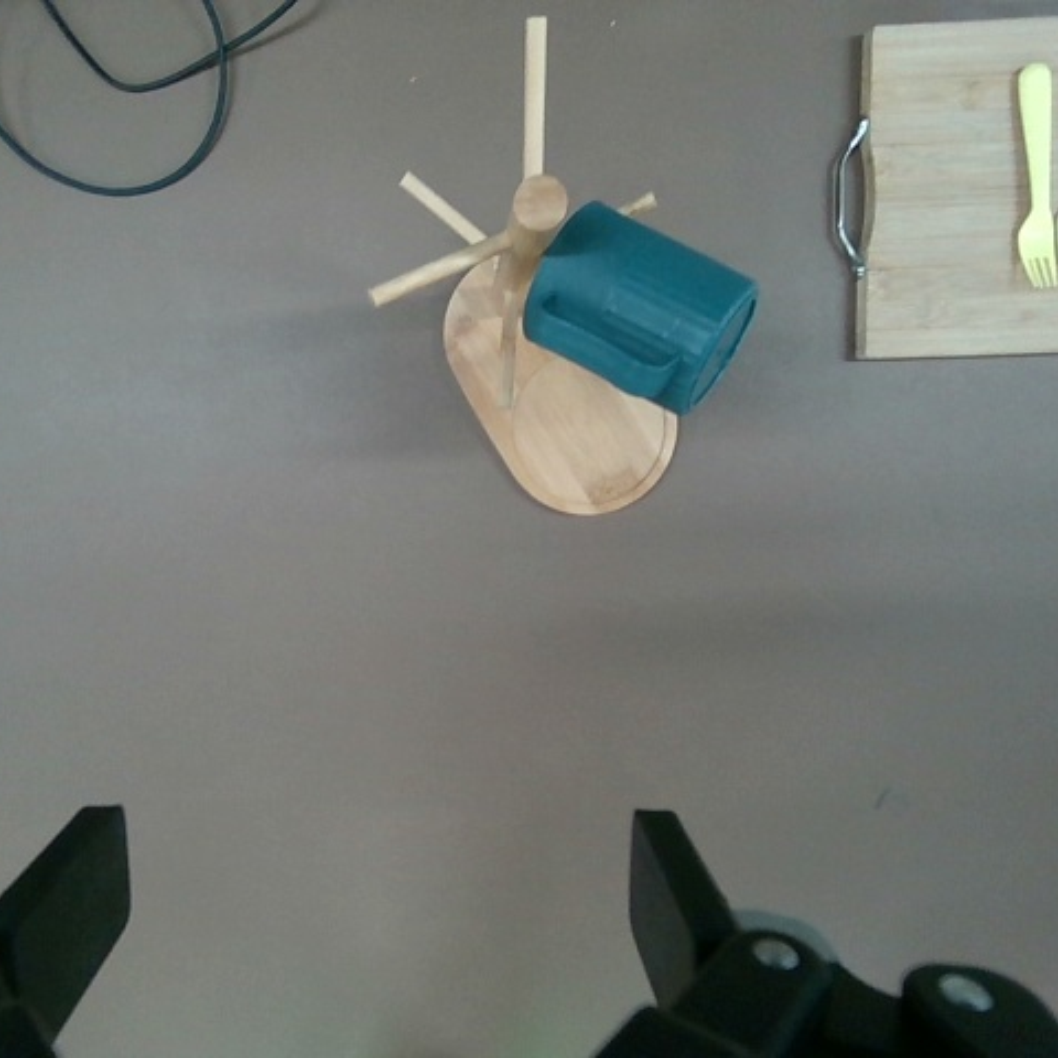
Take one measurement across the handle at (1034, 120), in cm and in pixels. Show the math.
Actual size ≈ 10.1 cm
Endpoints: (1034, 65), (1034, 210)
Apparent size = 210 - 65 = 145 px
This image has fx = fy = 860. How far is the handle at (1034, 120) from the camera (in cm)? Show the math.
Distance from the camera = focal length × actual size / apparent size = 860 × 10.1 / 145 = 59.9 cm
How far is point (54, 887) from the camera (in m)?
0.12
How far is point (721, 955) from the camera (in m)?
0.11
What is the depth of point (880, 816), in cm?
70.8
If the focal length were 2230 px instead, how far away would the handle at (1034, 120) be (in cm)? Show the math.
Distance from the camera = focal length × actual size / apparent size = 2230 × 10.1 / 145 = 155.3 cm
